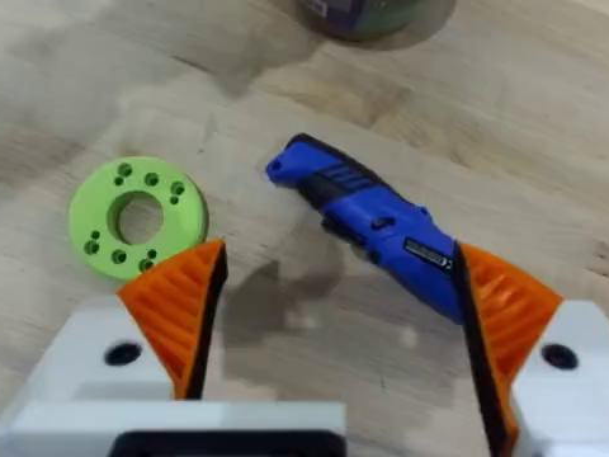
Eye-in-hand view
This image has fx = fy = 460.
**Question:** How long would a straight line from the blue screwdriver @ column 366, row 222 to the surface at column 79, row 218 be? Answer in a sentence.
**Answer:** From the blue screwdriver @ column 366, row 222 to the surface at column 79, row 218 it is 197mm.

**Question:** What's the z-distance of the blue screwdriver @ column 366, row 222 from the camera? Answer in a sentence.
**Answer:** In camera coordinates, the blue screwdriver @ column 366, row 222 has a depth of 314mm.

**Question:** Tell me how much more distant the surface at column 79, row 218 is than the surface at column 197, row 434. Answer in a sentence.
**Answer:** The range offset of the surface at column 79, row 218 beyond the surface at column 197, row 434 is 234mm.

**Question:** From the camera, how far is the surface at column 423, row 251? Answer in a sentence.
**Answer:** From the viewpoint of this photo, the surface at column 423, row 251 is 309mm away.

